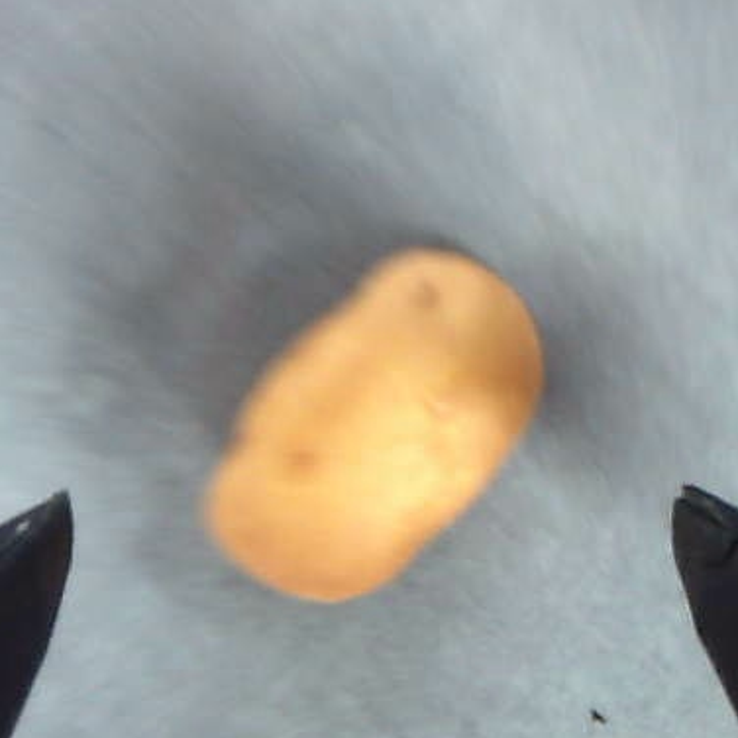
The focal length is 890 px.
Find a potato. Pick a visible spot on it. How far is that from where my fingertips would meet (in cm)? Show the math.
Where the fingertips would meet: at (375, 520), depth: about 13.3 cm
Potato: at (375, 428), depth: about 20.8 cm
Forward = object depth - fingertip depth = 20.8 - 13.3 = 7.5 cm
Right of the fingertips: about 0.0 cm
Down from the fingertips: about -0.6 cm
Straight-line distance = sqrt(forward^2 + right^2 + down^2) = sqrt(7.5^2 + 0.0^2 + (-0.6)^2) = 7.5 cm
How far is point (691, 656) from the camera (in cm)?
23.2
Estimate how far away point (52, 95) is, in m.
0.307
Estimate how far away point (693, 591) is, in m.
0.127
